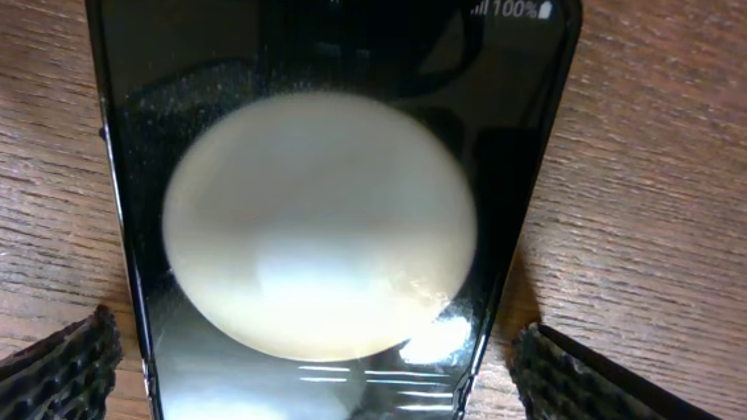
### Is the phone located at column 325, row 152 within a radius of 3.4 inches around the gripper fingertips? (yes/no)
Yes.

